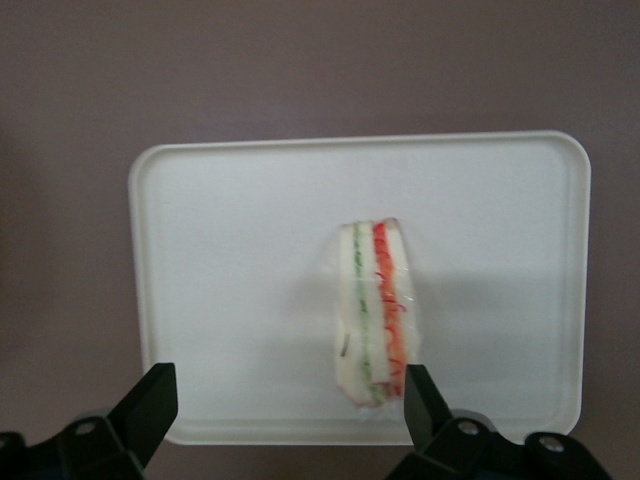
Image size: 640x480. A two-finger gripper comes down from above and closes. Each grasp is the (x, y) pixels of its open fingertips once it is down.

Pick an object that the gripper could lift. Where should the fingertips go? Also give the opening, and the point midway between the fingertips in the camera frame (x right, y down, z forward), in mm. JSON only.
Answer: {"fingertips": [[323, 308], [424, 310]], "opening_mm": 80, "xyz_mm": [41, 51, 311]}

